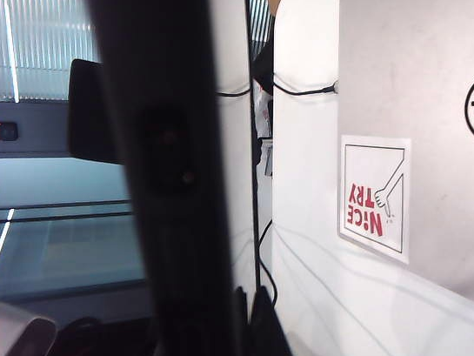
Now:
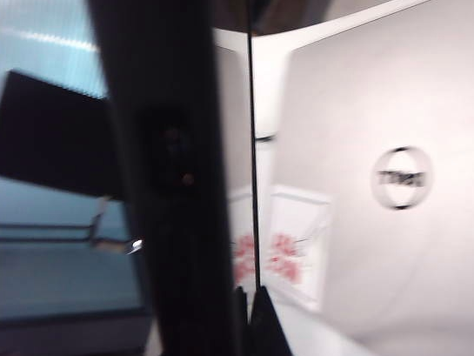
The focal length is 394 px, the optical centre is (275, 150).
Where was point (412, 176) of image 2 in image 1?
out of view
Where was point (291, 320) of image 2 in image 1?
[375, 273]
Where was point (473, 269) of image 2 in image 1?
out of view
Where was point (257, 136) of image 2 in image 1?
[318, 88]
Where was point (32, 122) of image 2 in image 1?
[102, 106]
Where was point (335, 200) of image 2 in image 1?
[414, 143]
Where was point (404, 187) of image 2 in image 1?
out of view
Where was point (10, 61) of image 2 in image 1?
[74, 52]
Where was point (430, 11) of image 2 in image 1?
out of view
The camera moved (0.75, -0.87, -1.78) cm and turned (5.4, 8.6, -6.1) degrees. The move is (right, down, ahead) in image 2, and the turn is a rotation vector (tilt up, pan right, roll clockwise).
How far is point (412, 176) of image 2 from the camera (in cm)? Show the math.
In image 1: out of view, so can't triangulate
Estimated depth ≈ 24.9 cm
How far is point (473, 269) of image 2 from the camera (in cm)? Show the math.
In image 1: out of view, so can't triangulate
Estimated depth ≈ 20.8 cm
